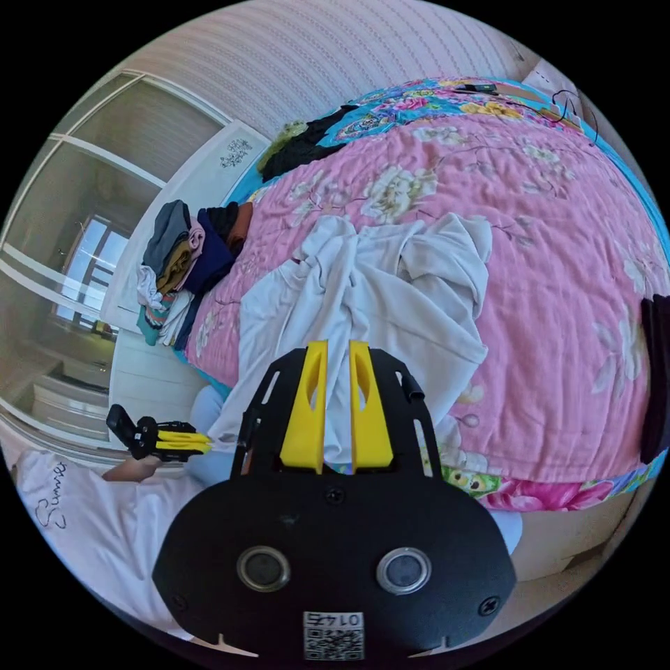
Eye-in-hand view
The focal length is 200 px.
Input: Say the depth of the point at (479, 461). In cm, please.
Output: 14.0 cm.
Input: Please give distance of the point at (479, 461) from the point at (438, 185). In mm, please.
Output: 375 mm.
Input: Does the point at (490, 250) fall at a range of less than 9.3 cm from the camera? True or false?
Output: False.
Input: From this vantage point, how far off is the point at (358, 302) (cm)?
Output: 23.2 cm.
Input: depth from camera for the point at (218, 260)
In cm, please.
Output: 51.0 cm.
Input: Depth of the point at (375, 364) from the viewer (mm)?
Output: 97 mm.
